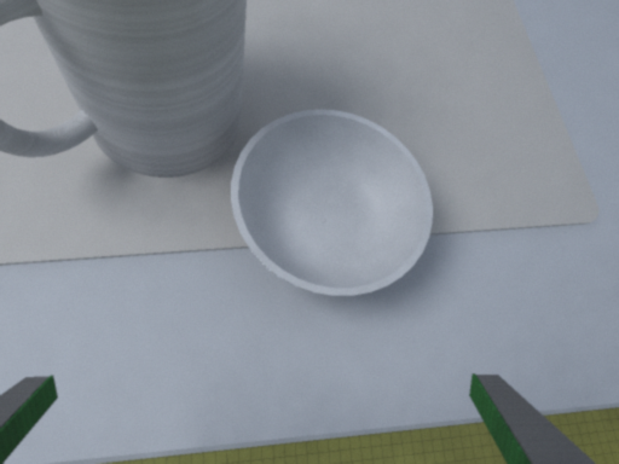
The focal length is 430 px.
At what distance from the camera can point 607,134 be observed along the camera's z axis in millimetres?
268

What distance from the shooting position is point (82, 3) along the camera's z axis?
4.49 inches

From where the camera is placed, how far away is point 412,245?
183 millimetres

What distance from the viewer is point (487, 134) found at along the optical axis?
0.247m

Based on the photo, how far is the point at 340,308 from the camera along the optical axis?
0.195 metres

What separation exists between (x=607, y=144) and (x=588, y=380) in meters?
0.149

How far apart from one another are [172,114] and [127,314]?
0.085m

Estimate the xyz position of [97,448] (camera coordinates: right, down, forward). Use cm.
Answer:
(-7.9, 8.1, 15.9)

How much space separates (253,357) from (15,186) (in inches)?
5.05

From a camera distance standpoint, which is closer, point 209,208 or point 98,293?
point 98,293

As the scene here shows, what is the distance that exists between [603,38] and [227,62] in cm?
29.1

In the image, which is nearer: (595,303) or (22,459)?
(22,459)

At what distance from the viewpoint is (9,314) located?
0.170 m

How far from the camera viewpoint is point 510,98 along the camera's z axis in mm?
261

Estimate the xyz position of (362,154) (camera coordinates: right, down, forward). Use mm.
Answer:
(26, -38, 208)

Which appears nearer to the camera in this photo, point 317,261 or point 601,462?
point 317,261

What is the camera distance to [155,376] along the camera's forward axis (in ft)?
0.562
